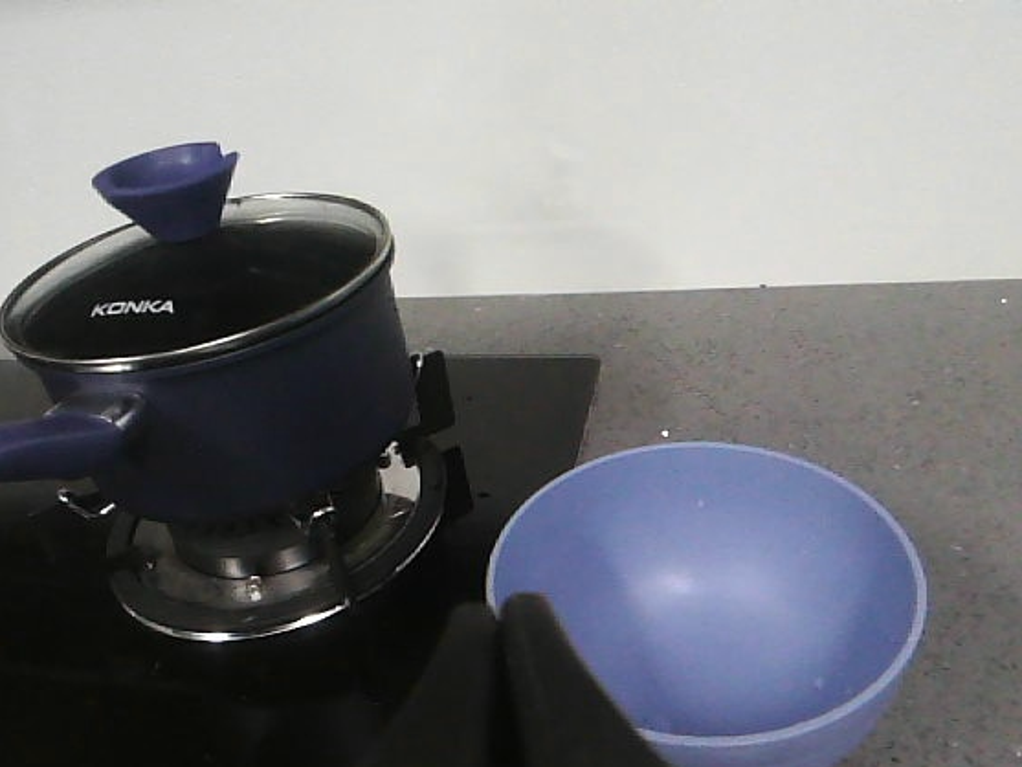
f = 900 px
1. I'm curious how wide the lid knob near (171,188) is.
Side to side, the width of the lid knob near (171,188) is about 49 mm.
